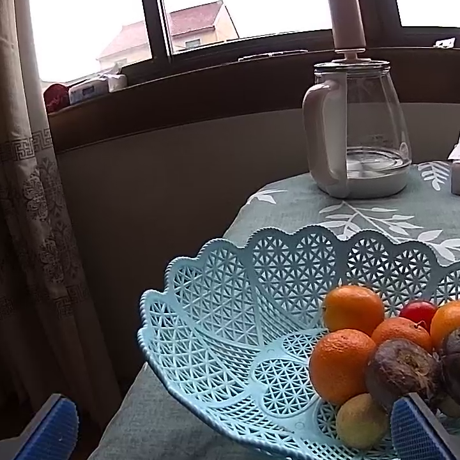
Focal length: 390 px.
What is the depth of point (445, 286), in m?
0.247
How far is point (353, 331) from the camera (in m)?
0.199
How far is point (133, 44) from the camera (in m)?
0.857
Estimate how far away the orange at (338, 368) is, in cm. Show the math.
Real size ~ 3.9 cm
Endpoints: (331, 402), (348, 329)
Apparent size = sqrt((348 - 331)**2 + (402 - 329)**2) = 75 px
Depth = focal length * real size / apparent size = 390 * 3.9 / 75 = 20.3 cm
